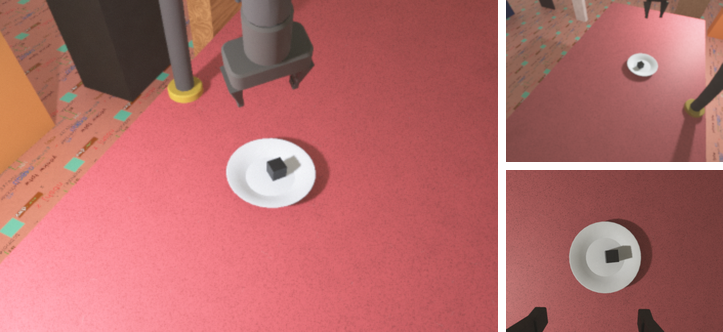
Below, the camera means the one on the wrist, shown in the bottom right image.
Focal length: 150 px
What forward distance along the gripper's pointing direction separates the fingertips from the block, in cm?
Still 24.4 cm.
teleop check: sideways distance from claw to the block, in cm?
My estimate is 1.1 cm right.
